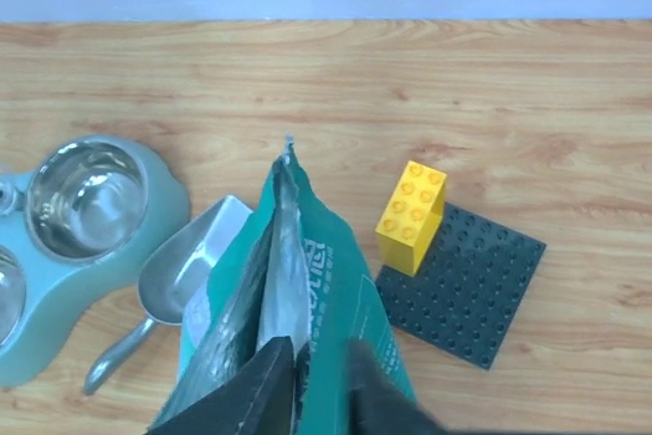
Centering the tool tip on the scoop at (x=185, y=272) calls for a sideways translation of 14.3 cm left.
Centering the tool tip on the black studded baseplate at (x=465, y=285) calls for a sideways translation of 12.5 cm right.
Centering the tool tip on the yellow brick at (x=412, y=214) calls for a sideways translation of 6.6 cm right.
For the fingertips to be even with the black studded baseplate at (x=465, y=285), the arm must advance 23.3 cm.
